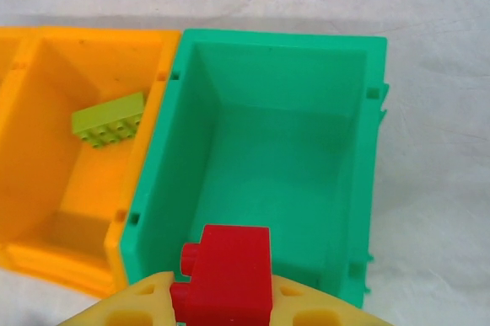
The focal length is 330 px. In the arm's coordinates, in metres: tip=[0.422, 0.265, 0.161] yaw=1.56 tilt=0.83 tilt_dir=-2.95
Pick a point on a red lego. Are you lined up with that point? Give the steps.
Red lego: pixel (224, 306)
Going straight down, the gripper lands at: (221, 295)
Error right in the image ≈ 0.005 m
Error up in the image ≈ -0.002 m
Image right, in the arm's axes = (cos(yaw), sin(yaw)) = (cos(1.56), sin(1.56)) = (0.011, 1.000)
Image up, in the arm's axes = (-sin(yaw), cos(yaw)) = (-1.000, 0.011)
Move = error right × image right + error up × image up = 0.005 × (0.011, 1.000) + (-0.002) × (-1.000, 0.011) = (0.002, 0.005) m
Target = tip + move = (0.422, 0.265) + (0.002, 0.005) = (0.424, 0.270) m
Length of the move = √(0.002² + 0.005²) = 0.005 m
Lined up (within 0.02 m)? 0.005 < 0.02, so yes
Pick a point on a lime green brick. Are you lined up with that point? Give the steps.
Lime green brick: pixel (110, 122)
Going straight down, the gripper lands at: (221, 295)
Error right in the image ≈ -0.111 m
Error up in the image ≈ 0.127 m
Image right, in the arm's axes = (cos(yaw), sin(yaw)) = (cos(1.56), sin(1.56)) = (0.011, 1.000)
Image up, in the arm's axes = (-sin(yaw), cos(yaw)) = (-1.000, 0.011)
Move = error right × image right + error up × image up = -0.111 × (0.011, 1.000) + 0.127 × (-1.000, 0.011) = (-0.128, -0.110) m
Target = tip + move = (0.422, 0.265) + (-0.128, -0.110) = (0.294, 0.155) m
Length of the move = √((-0.128)² + (-0.110)²) = 0.169 m
Lined up (within 0.02 m)? 0.169 ≥ 0.02, so no
